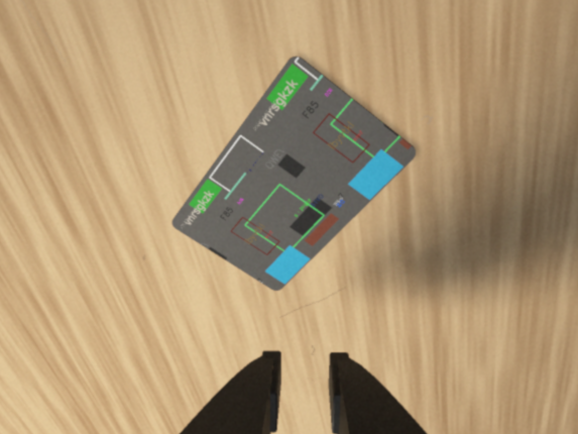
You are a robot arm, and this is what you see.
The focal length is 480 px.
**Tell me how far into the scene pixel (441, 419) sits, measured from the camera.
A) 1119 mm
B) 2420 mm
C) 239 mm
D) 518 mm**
C

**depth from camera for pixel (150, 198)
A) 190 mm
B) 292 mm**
A

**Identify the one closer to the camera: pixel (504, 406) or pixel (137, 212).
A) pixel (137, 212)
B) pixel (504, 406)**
A

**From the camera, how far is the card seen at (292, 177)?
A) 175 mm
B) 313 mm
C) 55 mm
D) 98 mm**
A

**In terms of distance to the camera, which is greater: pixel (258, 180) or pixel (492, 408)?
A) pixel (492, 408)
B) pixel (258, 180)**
A

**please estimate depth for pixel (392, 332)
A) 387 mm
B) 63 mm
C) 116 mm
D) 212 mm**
D

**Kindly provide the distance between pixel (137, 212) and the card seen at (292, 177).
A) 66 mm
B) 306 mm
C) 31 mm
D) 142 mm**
A

